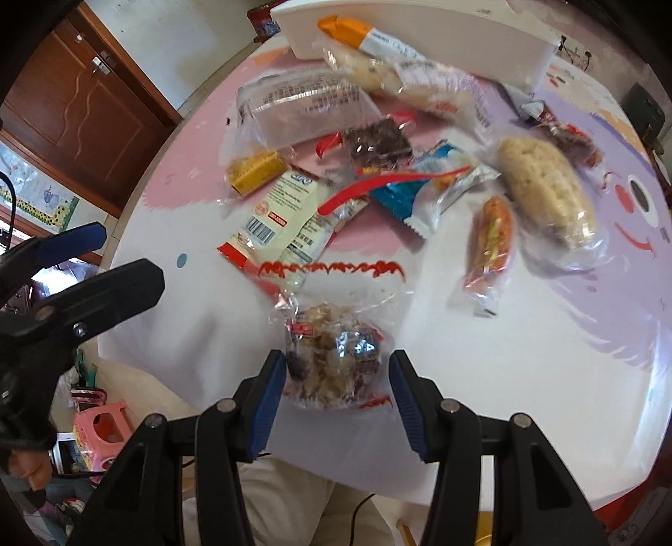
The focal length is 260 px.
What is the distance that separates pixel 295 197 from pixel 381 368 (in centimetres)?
11.3

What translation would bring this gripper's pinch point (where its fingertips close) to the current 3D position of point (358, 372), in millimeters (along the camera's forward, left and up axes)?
(-21, -8, 0)

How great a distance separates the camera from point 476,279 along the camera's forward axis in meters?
0.130

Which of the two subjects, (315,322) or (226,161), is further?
(226,161)

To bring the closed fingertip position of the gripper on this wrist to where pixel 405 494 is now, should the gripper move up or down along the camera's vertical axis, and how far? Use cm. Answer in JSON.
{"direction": "down", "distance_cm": 8.2}

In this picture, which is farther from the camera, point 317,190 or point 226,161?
point 226,161

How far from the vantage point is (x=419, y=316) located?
134mm

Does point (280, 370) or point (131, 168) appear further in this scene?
point (131, 168)

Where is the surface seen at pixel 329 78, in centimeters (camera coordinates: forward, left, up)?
(13.8, 0.6, 15.0)

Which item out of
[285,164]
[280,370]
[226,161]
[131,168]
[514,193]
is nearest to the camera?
[280,370]

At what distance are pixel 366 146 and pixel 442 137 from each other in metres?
0.072

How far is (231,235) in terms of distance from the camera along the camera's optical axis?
17.3 cm

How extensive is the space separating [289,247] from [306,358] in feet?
0.217

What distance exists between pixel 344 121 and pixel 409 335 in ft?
0.484

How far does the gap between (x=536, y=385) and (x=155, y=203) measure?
35.5cm

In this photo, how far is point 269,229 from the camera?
0.501 ft

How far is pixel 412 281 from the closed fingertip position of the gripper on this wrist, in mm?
59

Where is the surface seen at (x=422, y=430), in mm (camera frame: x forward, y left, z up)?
(68, -27, -44)

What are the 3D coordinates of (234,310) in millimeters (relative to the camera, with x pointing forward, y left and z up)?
(157, 66, -14)

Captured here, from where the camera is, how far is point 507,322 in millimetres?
122

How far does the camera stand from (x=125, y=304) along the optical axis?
6.4 centimetres

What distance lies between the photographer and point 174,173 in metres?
0.215

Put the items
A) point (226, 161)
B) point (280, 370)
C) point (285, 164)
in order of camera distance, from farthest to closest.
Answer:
point (226, 161), point (285, 164), point (280, 370)

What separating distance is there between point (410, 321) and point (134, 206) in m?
1.866

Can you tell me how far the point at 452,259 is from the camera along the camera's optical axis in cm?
13.7

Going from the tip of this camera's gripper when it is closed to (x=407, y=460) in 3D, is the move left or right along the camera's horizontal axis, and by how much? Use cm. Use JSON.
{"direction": "right", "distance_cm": 3.8}

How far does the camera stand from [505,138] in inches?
4.72
